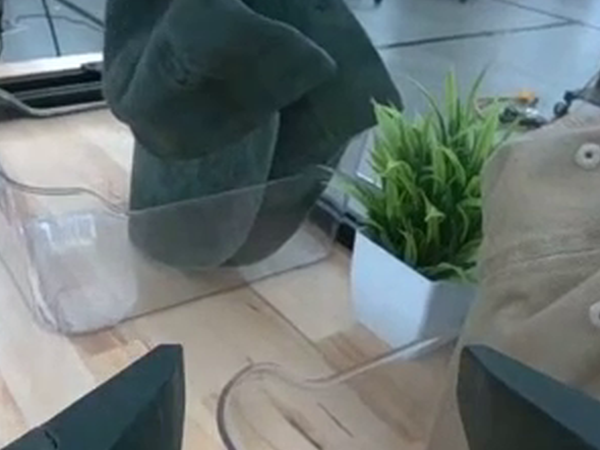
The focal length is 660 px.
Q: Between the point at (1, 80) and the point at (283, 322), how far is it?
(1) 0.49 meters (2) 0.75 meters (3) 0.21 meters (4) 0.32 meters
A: 1
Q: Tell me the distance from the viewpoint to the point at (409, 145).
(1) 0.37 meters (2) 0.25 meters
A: 1
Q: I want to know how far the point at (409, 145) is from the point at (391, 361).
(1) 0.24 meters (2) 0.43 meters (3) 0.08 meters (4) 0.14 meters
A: 4
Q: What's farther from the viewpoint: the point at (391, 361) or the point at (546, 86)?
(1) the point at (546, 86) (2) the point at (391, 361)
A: 1
